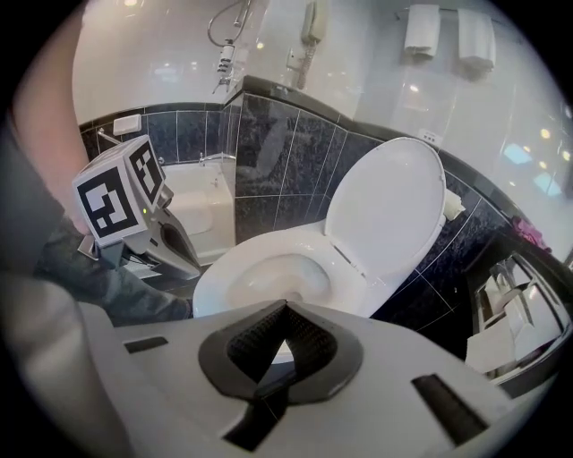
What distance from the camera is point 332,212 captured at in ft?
1.67

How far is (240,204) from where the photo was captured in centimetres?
61.0

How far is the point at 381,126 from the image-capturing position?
1.505 ft

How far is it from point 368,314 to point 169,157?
1.52 meters

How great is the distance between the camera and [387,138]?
459 millimetres

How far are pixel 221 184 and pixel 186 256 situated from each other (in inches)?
25.86

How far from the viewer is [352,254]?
1.451 ft

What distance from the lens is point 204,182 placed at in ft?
2.55

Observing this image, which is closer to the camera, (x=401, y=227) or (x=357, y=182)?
(x=401, y=227)

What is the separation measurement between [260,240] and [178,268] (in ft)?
0.97

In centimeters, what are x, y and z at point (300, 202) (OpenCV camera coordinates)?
(7.6, -18.6, 80.0)

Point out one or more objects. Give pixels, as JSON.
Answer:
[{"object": "bowl", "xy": [269, 273]}]

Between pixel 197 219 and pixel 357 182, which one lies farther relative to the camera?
pixel 197 219

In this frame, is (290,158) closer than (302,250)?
No

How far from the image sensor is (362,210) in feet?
1.40

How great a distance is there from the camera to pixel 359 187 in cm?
43.0

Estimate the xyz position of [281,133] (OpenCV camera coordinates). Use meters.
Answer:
(-0.026, -0.409, 0.481)

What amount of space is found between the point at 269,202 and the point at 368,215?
1.532ft
